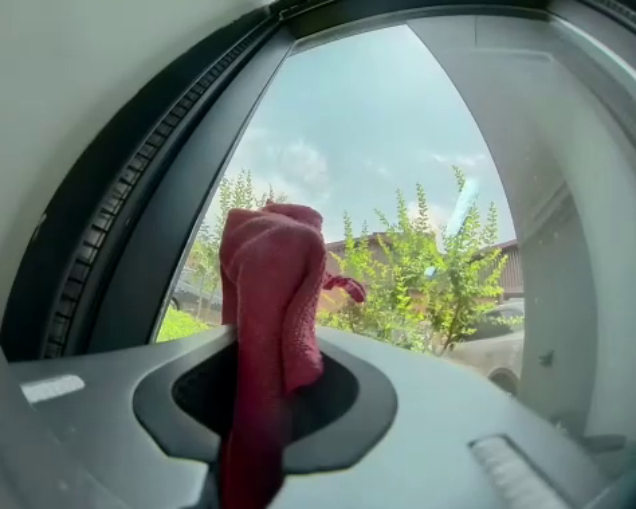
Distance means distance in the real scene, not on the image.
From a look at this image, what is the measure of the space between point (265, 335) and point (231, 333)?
19mm

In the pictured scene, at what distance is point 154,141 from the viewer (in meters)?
0.13

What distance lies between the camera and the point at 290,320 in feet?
0.28

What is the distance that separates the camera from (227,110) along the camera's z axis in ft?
0.66

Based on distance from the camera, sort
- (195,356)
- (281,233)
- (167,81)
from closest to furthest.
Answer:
(195,356)
(281,233)
(167,81)

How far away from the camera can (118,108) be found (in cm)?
10.7

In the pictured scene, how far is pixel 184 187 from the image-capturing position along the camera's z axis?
6.52 inches

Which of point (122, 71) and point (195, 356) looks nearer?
point (195, 356)

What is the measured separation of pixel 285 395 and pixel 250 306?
1.65 inches

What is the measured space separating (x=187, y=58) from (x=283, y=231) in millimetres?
287

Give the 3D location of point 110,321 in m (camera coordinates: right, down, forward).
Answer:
(-0.162, 0.063, 0.111)

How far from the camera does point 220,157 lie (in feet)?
0.67

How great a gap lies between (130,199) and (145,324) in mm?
114

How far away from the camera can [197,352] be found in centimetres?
6.9

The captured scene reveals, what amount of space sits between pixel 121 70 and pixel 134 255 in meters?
0.20

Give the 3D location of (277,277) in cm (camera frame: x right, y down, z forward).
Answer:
(-1.8, 1.0, 8.8)

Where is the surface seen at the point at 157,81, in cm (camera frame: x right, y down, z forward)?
(-17.3, -19.3, 13.1)

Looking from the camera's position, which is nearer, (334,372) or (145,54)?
(334,372)

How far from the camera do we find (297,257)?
0.303 feet

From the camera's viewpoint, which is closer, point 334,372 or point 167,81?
point 334,372

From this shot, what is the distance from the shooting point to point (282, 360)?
83 mm

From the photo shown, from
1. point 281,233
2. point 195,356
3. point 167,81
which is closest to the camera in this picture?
point 195,356

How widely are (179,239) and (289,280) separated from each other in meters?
0.15
